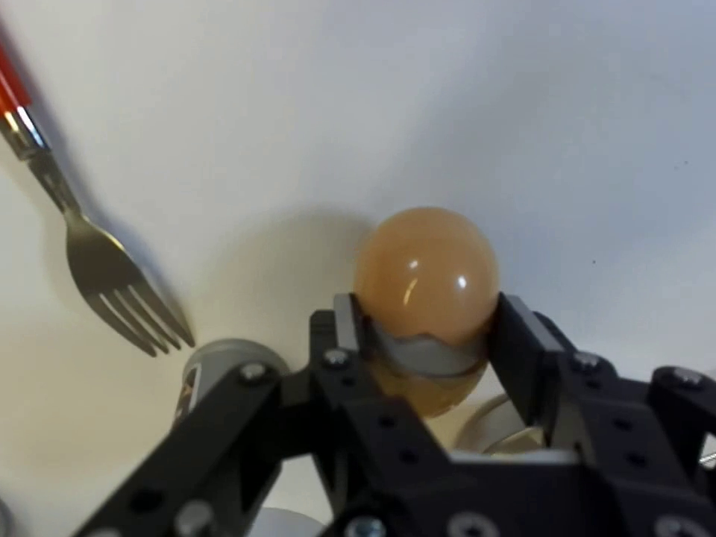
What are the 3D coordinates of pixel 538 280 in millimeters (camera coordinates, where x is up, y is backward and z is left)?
(-5, -207, -67)

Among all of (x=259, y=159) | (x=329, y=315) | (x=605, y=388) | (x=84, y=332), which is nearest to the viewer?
(x=605, y=388)

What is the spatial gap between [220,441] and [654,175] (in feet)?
0.535

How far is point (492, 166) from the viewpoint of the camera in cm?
18.3

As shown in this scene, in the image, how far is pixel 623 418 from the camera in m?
0.102

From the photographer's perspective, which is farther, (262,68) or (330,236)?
(330,236)

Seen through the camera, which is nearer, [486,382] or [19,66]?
[19,66]

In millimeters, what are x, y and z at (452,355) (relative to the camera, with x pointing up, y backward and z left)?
(-25, -162, -27)

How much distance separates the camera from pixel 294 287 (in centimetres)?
20.6

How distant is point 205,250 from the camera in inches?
7.75

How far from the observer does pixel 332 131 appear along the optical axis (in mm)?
175

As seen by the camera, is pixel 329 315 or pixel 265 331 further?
pixel 265 331

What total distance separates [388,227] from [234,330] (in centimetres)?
8.6

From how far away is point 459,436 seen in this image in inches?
9.79

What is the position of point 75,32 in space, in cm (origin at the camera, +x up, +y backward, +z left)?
(7.0, -15.7, 8.3)

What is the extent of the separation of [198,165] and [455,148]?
0.085m

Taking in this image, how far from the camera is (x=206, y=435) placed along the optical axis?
98 millimetres

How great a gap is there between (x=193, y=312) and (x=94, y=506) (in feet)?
0.465

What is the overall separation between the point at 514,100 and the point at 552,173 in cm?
2.9

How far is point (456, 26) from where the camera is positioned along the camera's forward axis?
0.526 feet

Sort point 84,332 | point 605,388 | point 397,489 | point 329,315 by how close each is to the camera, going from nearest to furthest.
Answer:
point 397,489
point 605,388
point 329,315
point 84,332

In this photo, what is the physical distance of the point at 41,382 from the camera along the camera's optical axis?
8.98 inches
